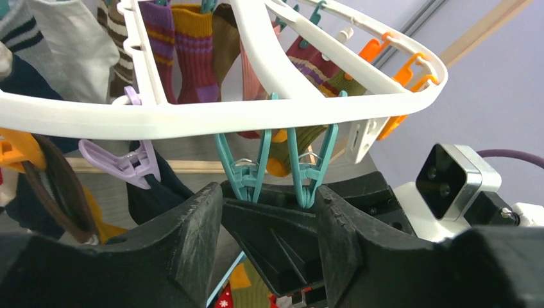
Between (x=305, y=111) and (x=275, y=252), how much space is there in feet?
0.309

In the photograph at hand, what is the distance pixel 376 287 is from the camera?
0.063m

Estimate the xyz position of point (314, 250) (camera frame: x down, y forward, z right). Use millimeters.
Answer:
(60, 176, 27)

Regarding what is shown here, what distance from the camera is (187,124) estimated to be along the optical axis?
0.123 m

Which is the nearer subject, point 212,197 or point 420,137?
point 212,197

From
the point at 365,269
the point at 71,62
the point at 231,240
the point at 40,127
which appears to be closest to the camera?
the point at 365,269

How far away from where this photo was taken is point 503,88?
23.98 inches

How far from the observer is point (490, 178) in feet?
0.529

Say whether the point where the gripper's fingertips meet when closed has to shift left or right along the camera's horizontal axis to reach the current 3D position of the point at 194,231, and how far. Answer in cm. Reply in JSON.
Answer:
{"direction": "left", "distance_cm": 2.5}

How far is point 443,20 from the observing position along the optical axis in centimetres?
70.1

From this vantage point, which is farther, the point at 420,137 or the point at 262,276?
the point at 420,137

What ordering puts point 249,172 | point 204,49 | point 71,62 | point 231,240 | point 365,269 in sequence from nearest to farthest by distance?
point 365,269 < point 249,172 < point 71,62 < point 204,49 < point 231,240

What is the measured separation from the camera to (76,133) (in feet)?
0.356

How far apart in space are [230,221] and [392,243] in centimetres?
12.1

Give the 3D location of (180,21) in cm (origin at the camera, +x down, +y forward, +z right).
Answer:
(-20.5, 42.0, -13.9)

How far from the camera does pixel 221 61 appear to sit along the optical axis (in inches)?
19.03

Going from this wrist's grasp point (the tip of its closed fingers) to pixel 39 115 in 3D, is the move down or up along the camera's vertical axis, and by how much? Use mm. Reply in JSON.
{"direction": "up", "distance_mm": 33}

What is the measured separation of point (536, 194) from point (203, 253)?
747 millimetres

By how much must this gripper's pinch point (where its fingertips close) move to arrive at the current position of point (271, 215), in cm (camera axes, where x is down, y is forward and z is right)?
(1.9, 2.1, 0.2)

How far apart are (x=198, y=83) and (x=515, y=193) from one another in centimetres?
71.1

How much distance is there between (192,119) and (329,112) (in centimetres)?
7.5

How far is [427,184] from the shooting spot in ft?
0.631

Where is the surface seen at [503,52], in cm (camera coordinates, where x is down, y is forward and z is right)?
(-22.8, 60.4, 51.0)

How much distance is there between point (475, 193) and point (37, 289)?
19.8cm

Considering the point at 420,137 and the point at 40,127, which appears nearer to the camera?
the point at 40,127

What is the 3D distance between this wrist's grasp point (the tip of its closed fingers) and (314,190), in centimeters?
4.2

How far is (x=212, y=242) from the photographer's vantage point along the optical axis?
124 mm
